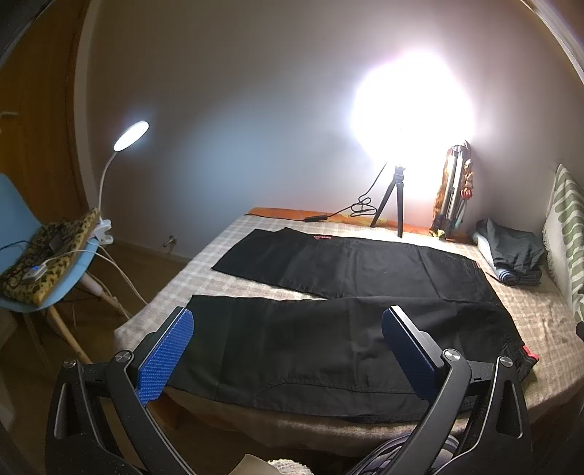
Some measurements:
> Kindly provide the distance between the black pants at (350, 314) and the clip lamp at (129, 137).
About 56.2 cm
> Quick one: the clip lamp at (129, 137) or the surface at (407, 202), which is farther out from the camera?
The surface at (407, 202)
> What's the z-distance of the black pants at (350, 314) from the camera?
About 32.1 cm
> How far is the surface at (205, 344) away from the surface at (407, 202)?
About 64.3 cm
> What's the distance from my viewpoint to the surface at (210, 384)?
About 23.6 cm
> Tell me which of the surface at (219, 286) and the surface at (181, 344) is more distant from the lens.
The surface at (219, 286)
